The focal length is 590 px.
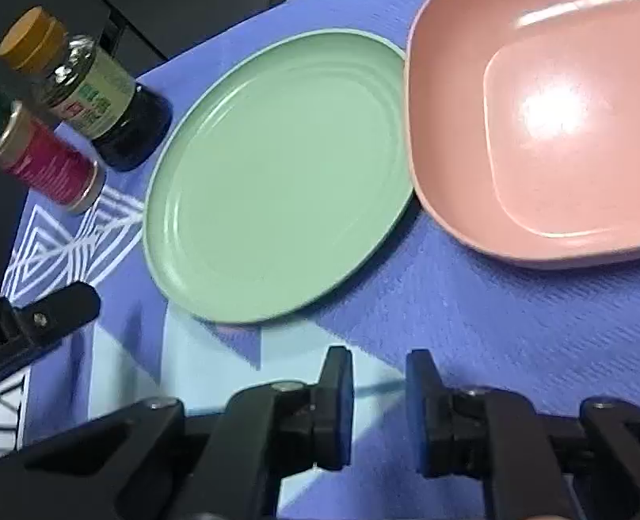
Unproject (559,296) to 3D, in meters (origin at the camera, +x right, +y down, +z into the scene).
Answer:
(0.074, 0.012, 0.172)

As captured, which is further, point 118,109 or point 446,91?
point 118,109

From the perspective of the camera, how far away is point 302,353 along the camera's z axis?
0.696 ft

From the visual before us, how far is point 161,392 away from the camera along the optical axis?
0.238 meters

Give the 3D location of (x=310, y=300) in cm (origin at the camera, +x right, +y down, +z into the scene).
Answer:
(-0.4, 1.4, 20.7)

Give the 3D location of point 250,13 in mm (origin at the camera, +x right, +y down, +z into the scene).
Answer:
(-136, -455, 1024)

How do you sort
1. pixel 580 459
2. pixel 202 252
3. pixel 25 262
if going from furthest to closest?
pixel 25 262 → pixel 202 252 → pixel 580 459

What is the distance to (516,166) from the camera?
194mm

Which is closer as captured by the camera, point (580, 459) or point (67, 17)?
point (580, 459)

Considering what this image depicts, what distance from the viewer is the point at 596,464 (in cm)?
7.7

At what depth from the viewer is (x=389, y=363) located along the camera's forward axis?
0.193m

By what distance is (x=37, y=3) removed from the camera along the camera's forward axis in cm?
55.5

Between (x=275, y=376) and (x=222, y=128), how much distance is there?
0.426 feet

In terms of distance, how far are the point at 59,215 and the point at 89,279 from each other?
0.245ft

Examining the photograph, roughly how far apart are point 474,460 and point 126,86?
273 millimetres

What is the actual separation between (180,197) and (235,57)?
89mm

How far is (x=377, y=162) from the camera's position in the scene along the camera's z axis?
0.735 ft

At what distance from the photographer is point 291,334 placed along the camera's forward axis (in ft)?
0.714

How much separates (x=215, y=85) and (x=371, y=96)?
0.093 meters

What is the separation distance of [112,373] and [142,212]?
0.268 ft

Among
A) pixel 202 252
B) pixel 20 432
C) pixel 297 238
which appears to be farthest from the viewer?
pixel 20 432

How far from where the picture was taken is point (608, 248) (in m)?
0.142

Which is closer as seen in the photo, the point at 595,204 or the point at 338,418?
the point at 338,418
